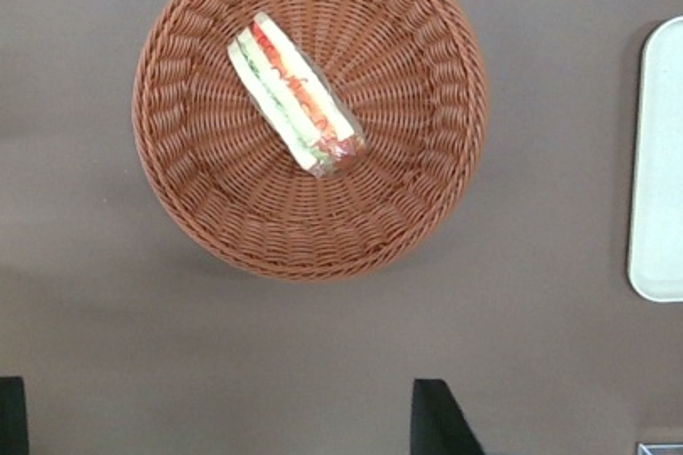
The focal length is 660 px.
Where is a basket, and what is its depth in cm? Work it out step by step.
Pixel: (375, 19)
Endpoints: (134, 103), (486, 103)
Size in pixels = 486 - 134 = 352 px
Real size ≈ 29.1 cm
Distance from the camera = focal length * real size / size in pixels = 660 * 29.1 / 352 = 54.6 cm
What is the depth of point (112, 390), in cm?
66.6
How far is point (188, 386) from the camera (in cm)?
66.2
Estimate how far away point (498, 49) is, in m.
0.58
